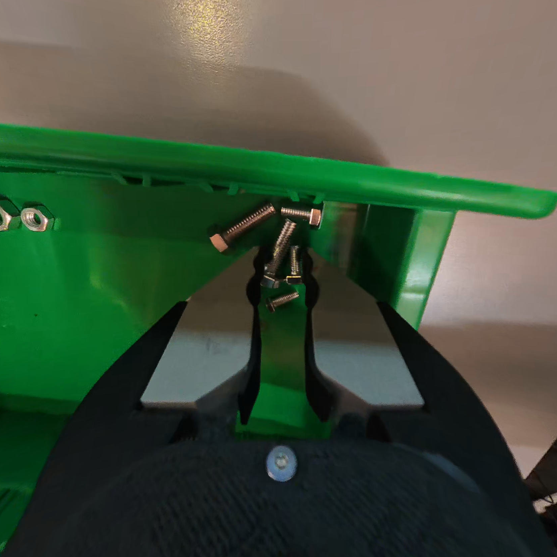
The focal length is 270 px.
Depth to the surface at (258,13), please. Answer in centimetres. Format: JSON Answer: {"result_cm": 11.6}
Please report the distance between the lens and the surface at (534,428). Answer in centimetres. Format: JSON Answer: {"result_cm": 19.9}
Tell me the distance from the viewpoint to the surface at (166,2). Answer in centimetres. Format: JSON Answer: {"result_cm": 11.6}
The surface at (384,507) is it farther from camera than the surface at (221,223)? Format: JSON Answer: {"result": false}
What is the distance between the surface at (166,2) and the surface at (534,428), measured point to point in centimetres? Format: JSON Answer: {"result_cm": 34.4}
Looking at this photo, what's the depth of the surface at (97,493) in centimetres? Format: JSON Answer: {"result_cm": 4.8}
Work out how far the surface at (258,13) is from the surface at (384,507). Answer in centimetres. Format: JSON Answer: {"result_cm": 17.1}
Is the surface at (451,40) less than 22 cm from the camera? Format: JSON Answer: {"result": true}
